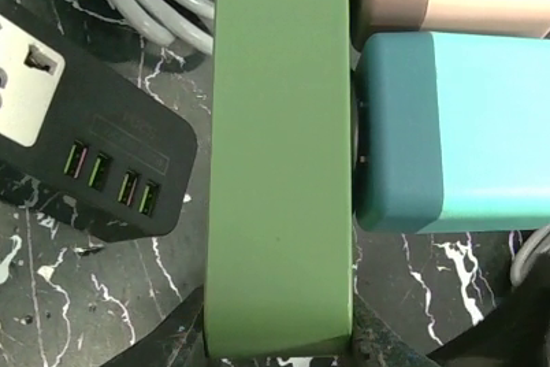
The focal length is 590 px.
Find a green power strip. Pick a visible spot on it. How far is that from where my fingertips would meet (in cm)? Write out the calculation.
Where the fingertips would meet: pixel (278, 296), depth ≈ 14.9 cm
Green power strip: pixel (279, 289), depth ≈ 11.7 cm
Forward = object depth − fingertip depth = 11.7 − 14.9 = -3.2 cm
Right of the fingertips ≈ 0.1 cm
Down from the fingertips ≈ -0.5 cm
Straight-line distance = √(forward² + right² + down²) = √((-3.2)² + 0.1² + (-0.5)²) = 3.2 cm
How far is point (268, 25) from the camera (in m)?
0.12
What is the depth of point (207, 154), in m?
0.27
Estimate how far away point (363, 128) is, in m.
0.13
